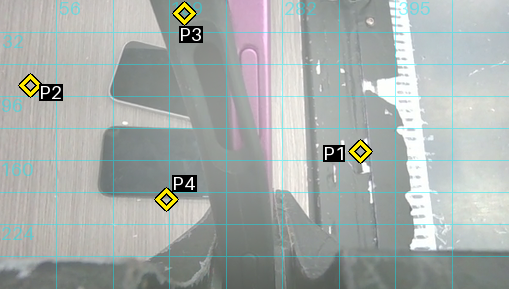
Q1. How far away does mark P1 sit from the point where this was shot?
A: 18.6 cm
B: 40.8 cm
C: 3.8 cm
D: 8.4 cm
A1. B

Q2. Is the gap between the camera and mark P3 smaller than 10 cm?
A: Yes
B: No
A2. A

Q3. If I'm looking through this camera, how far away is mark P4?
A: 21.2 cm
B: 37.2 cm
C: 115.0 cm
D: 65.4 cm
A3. B

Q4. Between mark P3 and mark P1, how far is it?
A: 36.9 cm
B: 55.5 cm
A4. A

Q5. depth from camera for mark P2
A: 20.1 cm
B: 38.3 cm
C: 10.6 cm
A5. B

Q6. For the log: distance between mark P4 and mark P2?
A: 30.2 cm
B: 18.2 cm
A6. B

